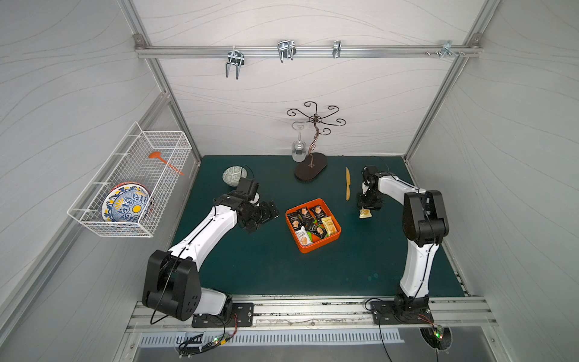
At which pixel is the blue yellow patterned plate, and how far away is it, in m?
(125, 202), 0.632 m
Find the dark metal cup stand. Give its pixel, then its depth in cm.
(313, 163), 116.6 cm
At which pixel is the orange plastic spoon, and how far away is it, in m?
(154, 155), 0.792 m
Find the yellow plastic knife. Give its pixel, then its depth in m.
(348, 177), 1.144 m
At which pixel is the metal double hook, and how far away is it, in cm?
(235, 57), 80.0 cm
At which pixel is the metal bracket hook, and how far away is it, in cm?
(446, 49), 78.2 cm
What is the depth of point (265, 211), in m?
0.759
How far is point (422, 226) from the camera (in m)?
0.560
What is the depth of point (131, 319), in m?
0.744
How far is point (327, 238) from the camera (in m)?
0.893
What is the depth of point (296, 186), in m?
1.147
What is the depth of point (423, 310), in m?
0.688
